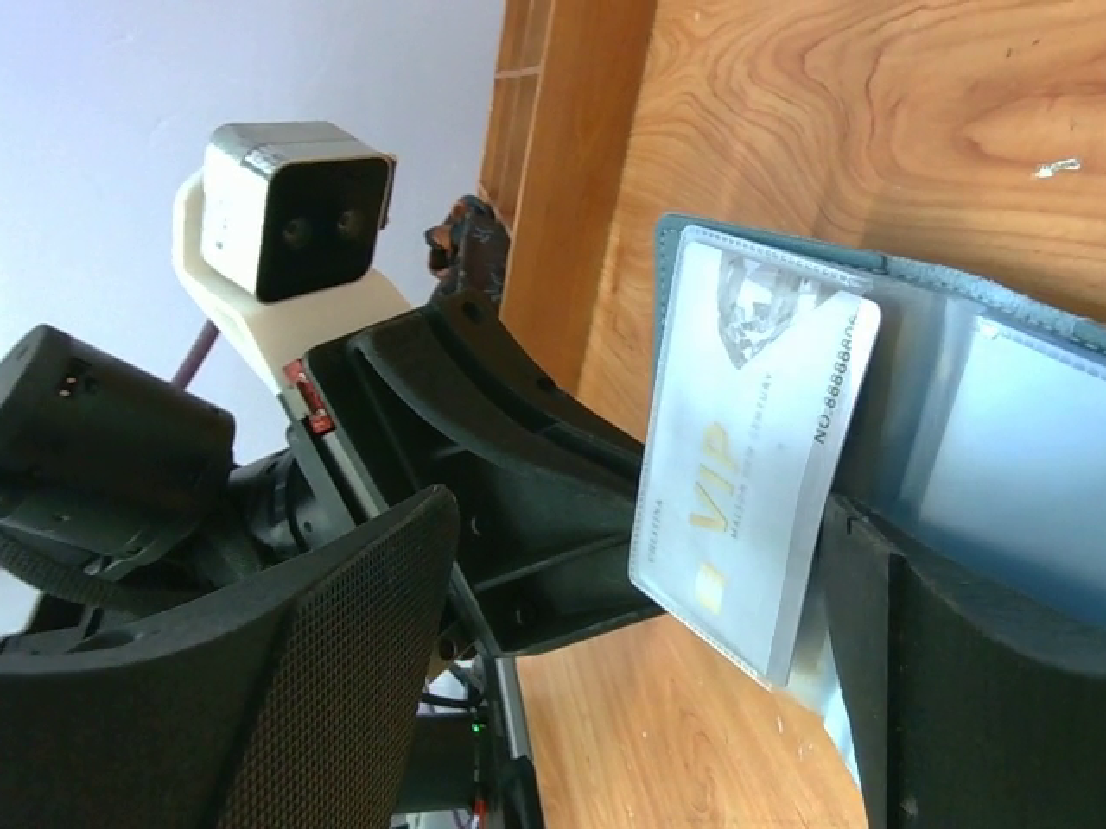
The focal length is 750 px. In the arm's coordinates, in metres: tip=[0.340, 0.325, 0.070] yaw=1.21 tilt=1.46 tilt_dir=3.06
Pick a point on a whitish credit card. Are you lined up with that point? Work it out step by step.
Whitish credit card: at (754, 456)
Going straight down, the gripper lands at: (755, 521)
Offset right in the image: about 0.006 m
Offset up in the image: about 0.012 m
Image right, in the arm's axes = (cos(yaw), sin(yaw)) = (cos(1.21), sin(1.21)) = (0.353, 0.936)
Image up, in the arm's axes = (-sin(yaw), cos(yaw)) = (-0.936, 0.353)
Move = offset right * image right + offset up * image up = 0.006 * (0.353, 0.936) + 0.012 * (-0.936, 0.353) = (-0.009, 0.010) m
New position = tip + move = (0.340, 0.325) + (-0.009, 0.010) = (0.331, 0.335) m
Distance to move = sqrt((-0.009)^2 + 0.010^2) = 0.013 m
Lined up (within 0.02 m)? 0.013 < 0.02, so yes
